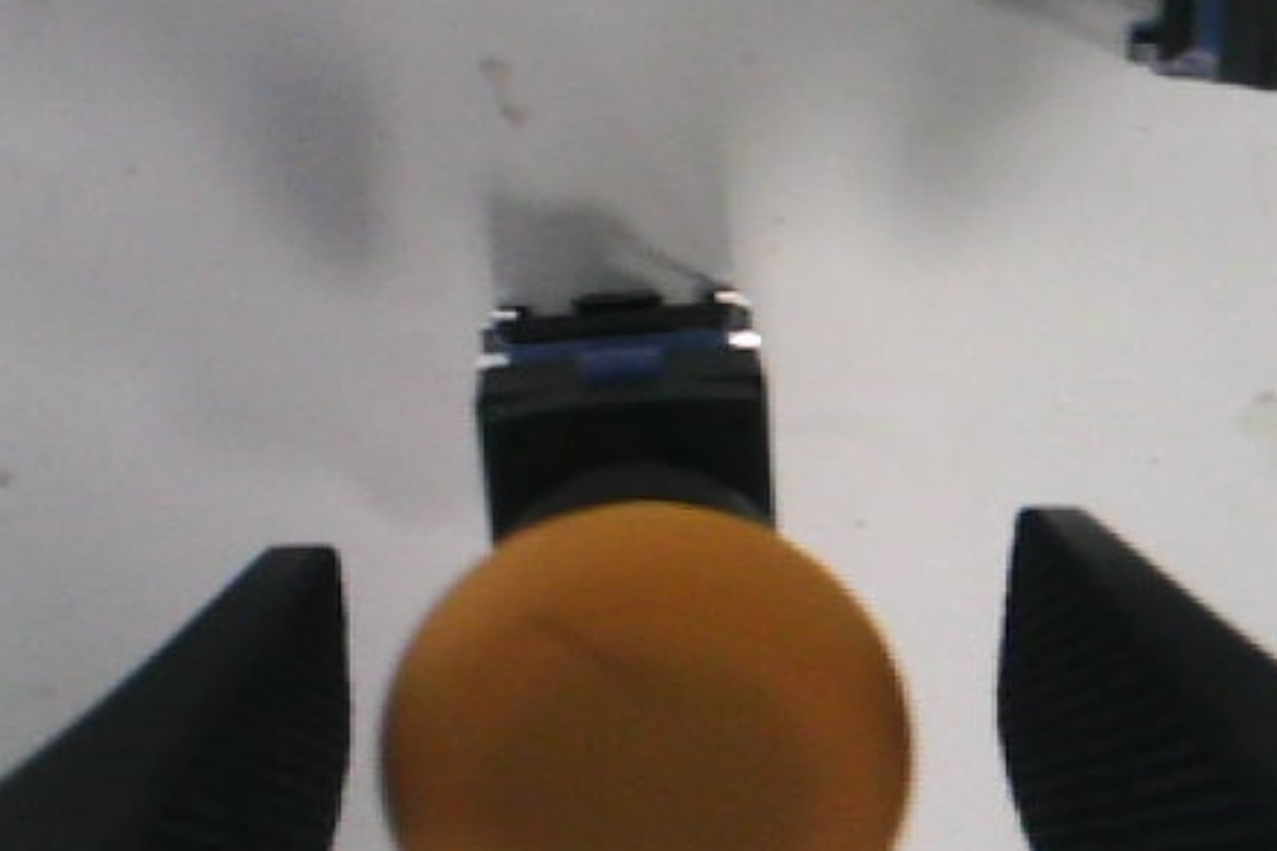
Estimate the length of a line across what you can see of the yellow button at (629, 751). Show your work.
Physical size: about 3.7 cm
Edge pixels: (386, 751), (908, 751)
Apparent size = 908 - 386 = 522 px
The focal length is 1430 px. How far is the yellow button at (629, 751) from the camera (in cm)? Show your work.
Distance = focal length * physical size / apparent size = 1430 * 3.7 / 522 = 10.1 cm
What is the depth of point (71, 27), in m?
0.16
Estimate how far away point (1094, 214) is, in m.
0.18
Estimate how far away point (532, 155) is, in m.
0.17
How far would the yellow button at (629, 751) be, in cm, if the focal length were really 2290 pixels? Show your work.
Distance = focal length * physical size / apparent size = 2290 * 3.7 / 522 = 16.2 cm
